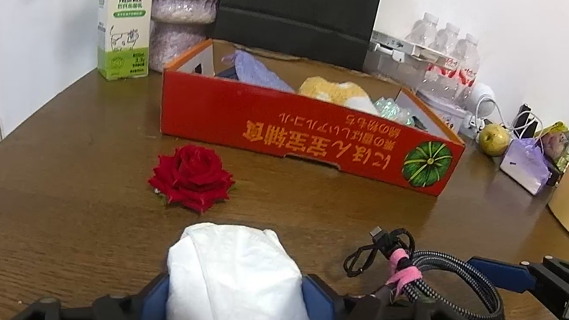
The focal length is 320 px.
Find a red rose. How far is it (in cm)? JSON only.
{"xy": [194, 177], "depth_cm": 22.7}
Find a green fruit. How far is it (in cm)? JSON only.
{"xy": [494, 138], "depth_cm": 49.0}
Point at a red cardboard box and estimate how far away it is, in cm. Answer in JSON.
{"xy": [285, 129], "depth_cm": 30.6}
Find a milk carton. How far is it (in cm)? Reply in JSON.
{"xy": [124, 8], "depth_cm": 39.8}
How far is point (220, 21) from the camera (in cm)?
46.0
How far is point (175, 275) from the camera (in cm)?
13.9
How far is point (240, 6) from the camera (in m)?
0.449
